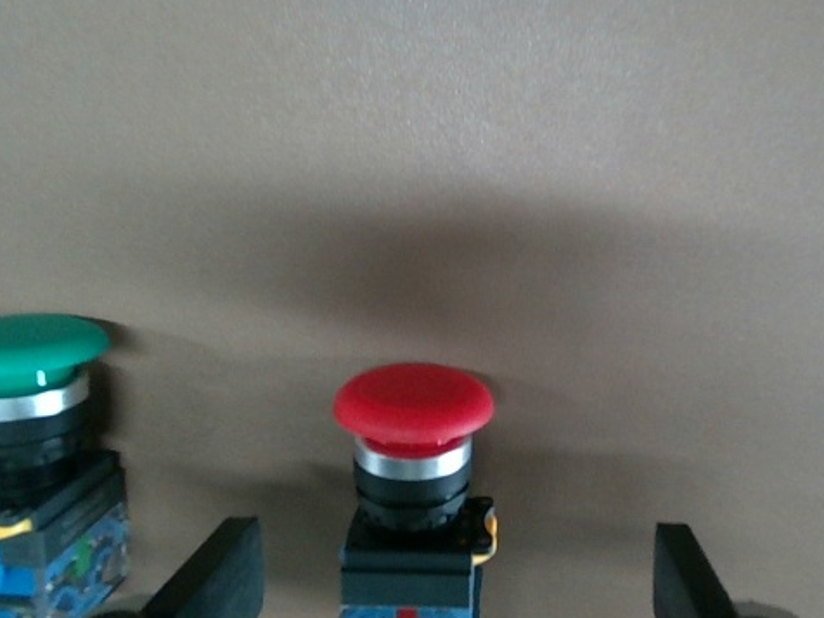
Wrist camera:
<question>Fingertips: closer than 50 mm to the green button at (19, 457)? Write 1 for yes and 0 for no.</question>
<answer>0</answer>
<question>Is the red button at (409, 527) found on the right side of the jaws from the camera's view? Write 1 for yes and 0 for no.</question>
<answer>0</answer>
